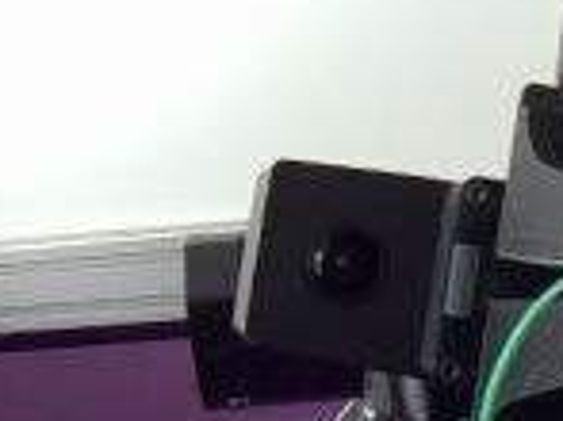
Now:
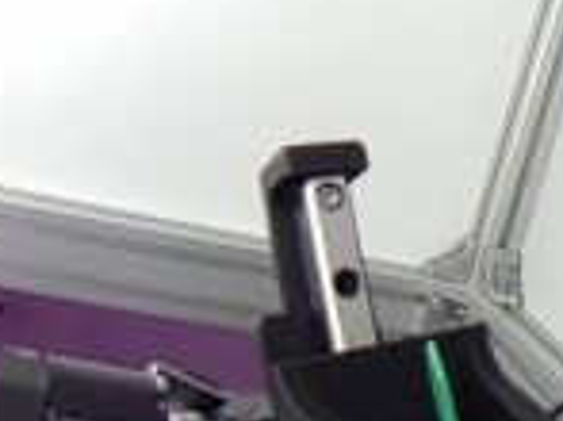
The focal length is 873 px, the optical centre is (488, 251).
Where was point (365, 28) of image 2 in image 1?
out of view
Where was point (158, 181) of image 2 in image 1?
hidden
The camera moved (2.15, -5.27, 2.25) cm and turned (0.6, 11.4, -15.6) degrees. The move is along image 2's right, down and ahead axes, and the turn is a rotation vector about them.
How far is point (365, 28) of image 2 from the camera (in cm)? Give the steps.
Same point in image 1: out of view, so can't triangulate
Depth ≈ 75.0 cm
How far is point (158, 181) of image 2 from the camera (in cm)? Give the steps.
Same point in image 1: hidden, so can't triangulate
Depth ≈ 72.1 cm
